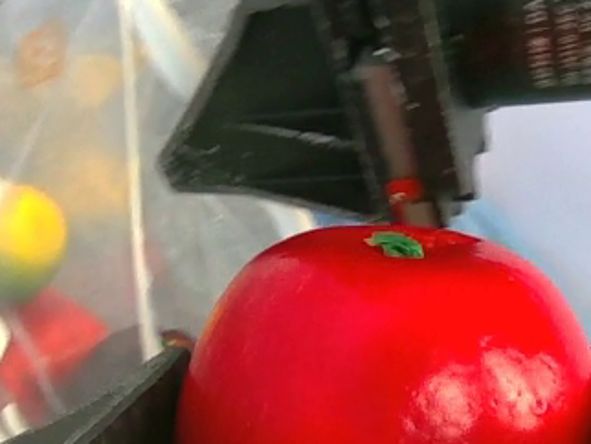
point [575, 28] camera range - 0.135 m
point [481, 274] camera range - 0.114 m
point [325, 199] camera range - 0.200 m
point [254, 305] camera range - 0.116 m
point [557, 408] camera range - 0.102 m
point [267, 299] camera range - 0.115 m
